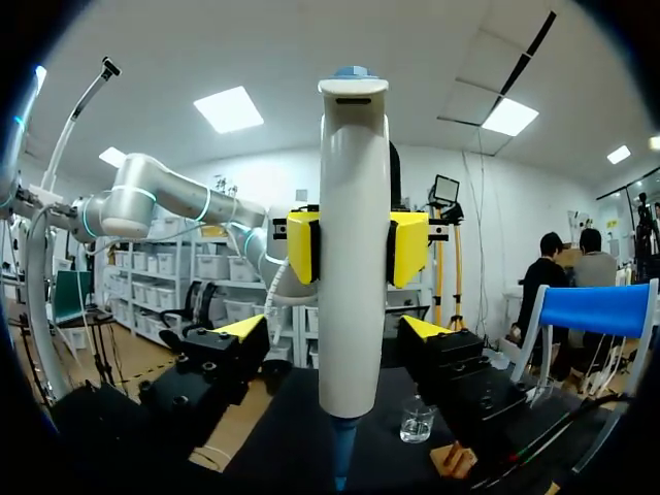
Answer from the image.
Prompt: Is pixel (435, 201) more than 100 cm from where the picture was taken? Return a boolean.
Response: true

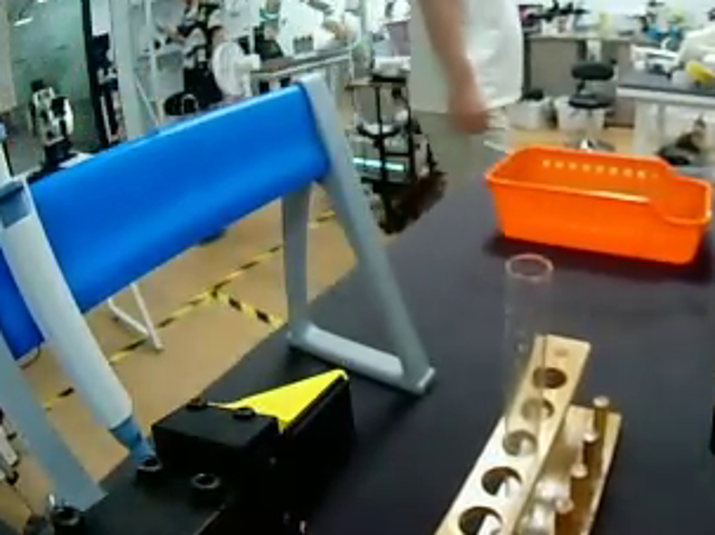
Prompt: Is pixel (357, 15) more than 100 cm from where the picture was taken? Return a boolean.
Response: true

